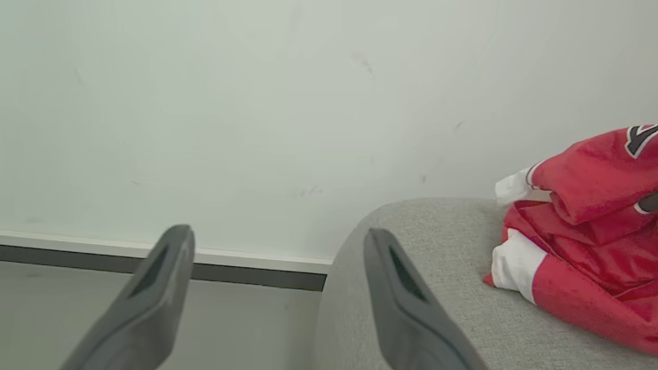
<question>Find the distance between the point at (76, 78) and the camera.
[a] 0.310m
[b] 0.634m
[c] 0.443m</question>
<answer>[b]</answer>
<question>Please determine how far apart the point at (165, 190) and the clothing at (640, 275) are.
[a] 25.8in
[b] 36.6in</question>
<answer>[a]</answer>
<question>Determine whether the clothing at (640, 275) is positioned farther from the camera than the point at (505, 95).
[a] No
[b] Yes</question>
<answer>[a]</answer>
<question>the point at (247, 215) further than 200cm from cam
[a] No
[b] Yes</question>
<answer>[a]</answer>
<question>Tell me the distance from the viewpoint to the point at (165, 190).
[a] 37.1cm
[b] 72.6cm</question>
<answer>[b]</answer>
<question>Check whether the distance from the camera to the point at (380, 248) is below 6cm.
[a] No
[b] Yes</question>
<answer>[a]</answer>
